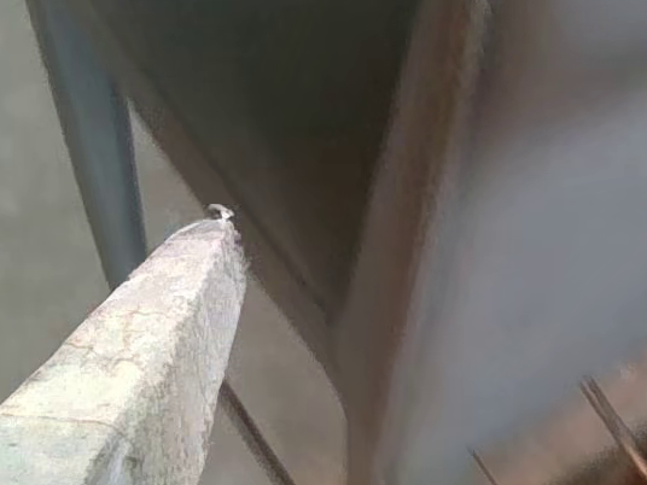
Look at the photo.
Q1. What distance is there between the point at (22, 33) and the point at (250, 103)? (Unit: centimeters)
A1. 100.4 cm

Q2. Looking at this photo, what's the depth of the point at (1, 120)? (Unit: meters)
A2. 1.123 m

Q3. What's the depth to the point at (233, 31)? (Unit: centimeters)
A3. 38.1 cm

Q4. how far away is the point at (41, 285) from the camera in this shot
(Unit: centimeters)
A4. 96.0 cm

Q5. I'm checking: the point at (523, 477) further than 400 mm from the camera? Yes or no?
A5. yes

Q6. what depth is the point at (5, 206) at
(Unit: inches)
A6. 40.6 in

